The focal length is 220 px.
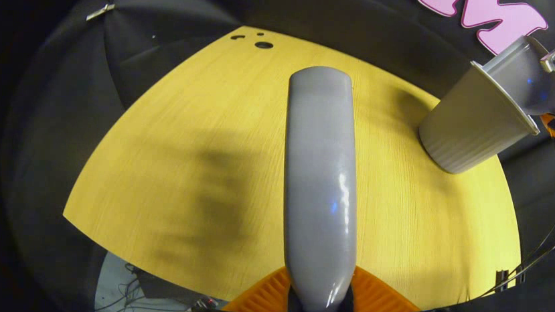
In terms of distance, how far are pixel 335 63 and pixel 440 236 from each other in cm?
57.3

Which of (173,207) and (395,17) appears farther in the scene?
(395,17)

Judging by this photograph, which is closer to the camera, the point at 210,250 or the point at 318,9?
the point at 210,250

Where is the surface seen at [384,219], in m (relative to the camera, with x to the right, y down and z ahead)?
(0.174, 0.120, 0.307)

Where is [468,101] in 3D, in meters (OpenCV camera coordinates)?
(0.367, -0.137, 0.287)

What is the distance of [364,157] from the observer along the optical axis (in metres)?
0.375

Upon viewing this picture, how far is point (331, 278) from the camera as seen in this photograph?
0.286 ft

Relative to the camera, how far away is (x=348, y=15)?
45.0 cm

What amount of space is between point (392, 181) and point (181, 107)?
0.435 meters

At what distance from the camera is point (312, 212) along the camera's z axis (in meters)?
0.099

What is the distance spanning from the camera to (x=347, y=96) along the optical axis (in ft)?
0.392

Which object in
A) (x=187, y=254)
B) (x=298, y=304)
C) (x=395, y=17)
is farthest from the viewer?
(x=395, y=17)

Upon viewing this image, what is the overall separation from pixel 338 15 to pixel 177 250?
69.5 cm

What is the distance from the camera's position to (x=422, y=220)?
12.30 inches

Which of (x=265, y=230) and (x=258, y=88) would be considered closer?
(x=265, y=230)

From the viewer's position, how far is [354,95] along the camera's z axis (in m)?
0.480

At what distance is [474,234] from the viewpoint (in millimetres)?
304

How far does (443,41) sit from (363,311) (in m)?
0.678

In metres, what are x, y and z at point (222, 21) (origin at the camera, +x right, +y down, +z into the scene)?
(-0.216, -0.512, 0.578)

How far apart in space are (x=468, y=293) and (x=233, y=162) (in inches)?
22.22

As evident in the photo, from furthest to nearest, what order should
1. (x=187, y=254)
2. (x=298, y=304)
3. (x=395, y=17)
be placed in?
(x=395, y=17) > (x=187, y=254) > (x=298, y=304)

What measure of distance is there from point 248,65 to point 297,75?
0.414 meters

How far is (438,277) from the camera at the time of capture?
0.805 feet
